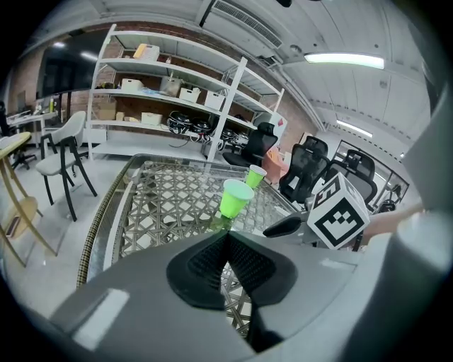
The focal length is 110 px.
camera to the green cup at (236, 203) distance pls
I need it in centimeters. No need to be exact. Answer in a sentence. Along the camera's viewing axis, the green cup at (236, 203) is 22cm out.
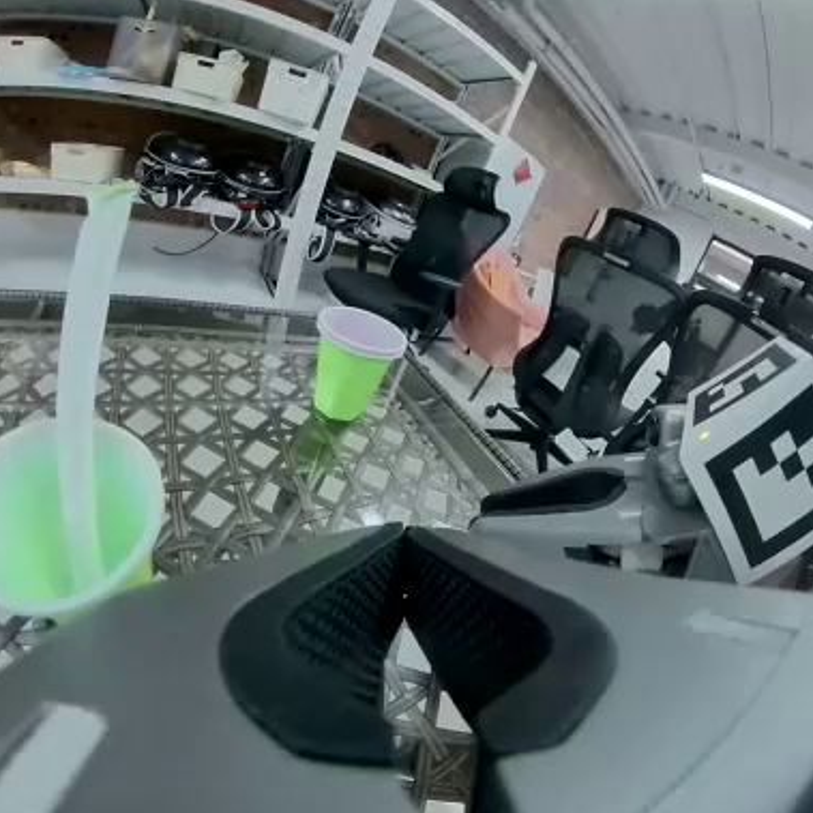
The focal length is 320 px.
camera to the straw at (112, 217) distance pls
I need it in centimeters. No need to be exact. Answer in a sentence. Along the camera's viewing axis, the straw at (112, 217) is 9cm out.
